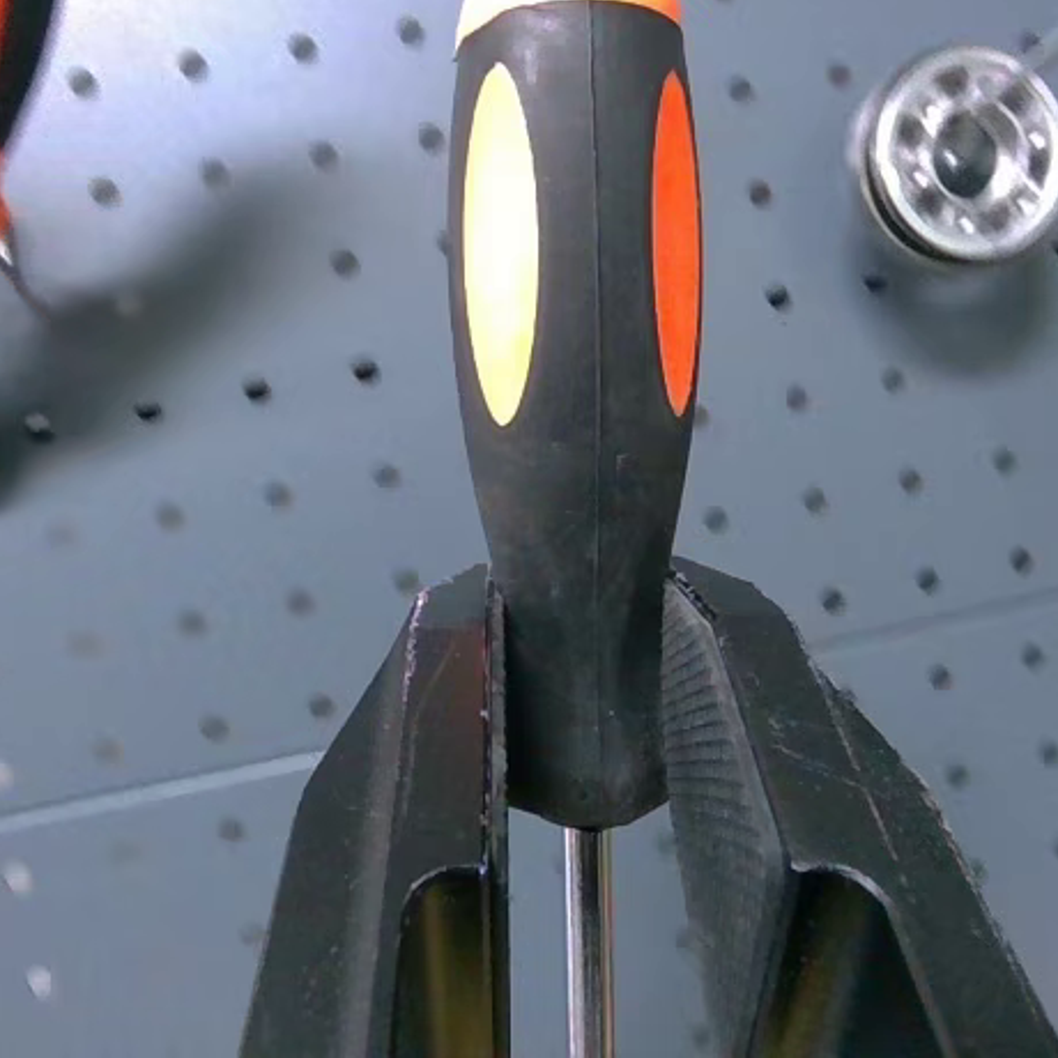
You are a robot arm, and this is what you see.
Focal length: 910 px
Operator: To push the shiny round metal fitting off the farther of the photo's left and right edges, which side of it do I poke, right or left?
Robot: right
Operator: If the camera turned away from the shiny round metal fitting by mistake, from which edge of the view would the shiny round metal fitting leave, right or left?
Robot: right
